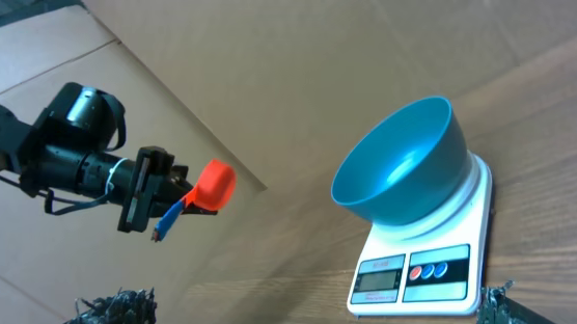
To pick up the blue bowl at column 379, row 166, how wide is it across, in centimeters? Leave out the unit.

13.6

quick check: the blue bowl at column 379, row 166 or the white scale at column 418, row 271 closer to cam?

white scale

